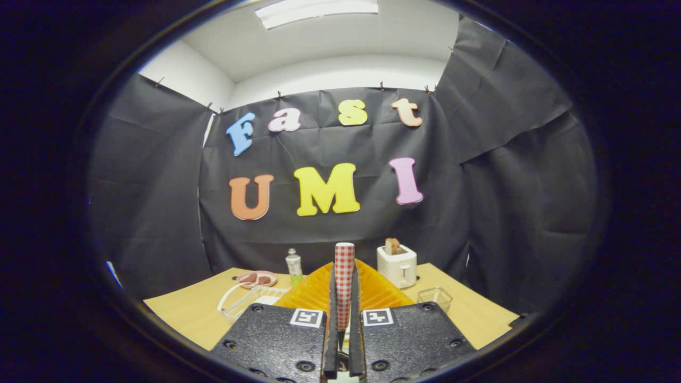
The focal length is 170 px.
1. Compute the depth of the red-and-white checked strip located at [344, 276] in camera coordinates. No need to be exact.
~12 cm.
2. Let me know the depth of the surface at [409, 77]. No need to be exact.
~108 cm.
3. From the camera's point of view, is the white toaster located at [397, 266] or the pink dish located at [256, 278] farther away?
The pink dish.
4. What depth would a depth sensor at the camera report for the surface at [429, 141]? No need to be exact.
~94 cm.
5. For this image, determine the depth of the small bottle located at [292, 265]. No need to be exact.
~61 cm.
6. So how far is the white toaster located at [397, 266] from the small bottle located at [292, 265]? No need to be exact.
~40 cm.
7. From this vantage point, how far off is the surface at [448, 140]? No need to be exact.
~94 cm.
